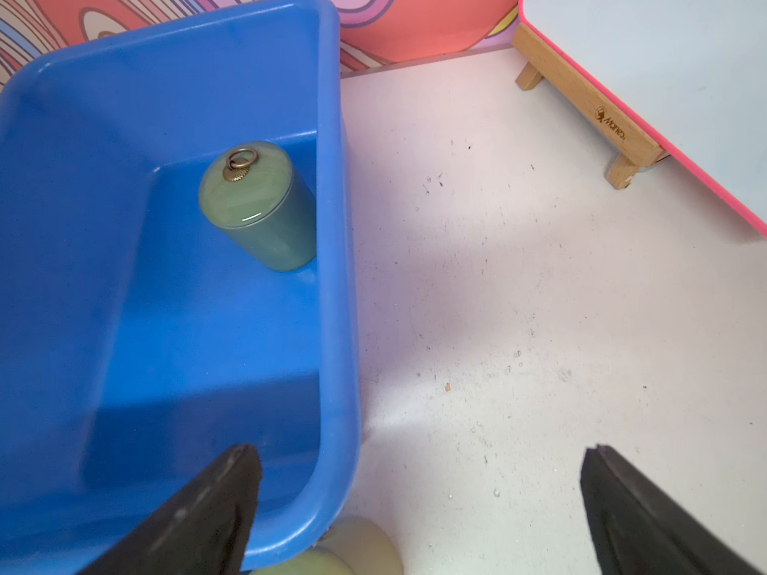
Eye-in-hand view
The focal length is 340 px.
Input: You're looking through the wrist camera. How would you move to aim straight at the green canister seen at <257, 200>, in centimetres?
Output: The move is 13.6 cm left and 1.7 cm up.
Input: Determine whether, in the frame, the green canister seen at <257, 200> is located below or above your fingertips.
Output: In the frame, the green canister seen at <257, 200> is above the fingertips.
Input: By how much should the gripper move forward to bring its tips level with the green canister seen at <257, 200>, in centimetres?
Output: 19.9 cm in the pointing direction.
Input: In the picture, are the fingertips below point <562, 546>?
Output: No.
